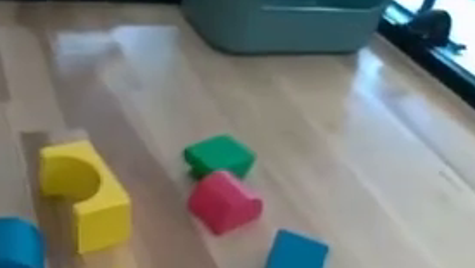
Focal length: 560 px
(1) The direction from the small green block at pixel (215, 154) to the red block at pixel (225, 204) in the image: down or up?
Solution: Down
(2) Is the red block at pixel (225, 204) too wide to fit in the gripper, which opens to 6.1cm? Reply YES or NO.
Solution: NO
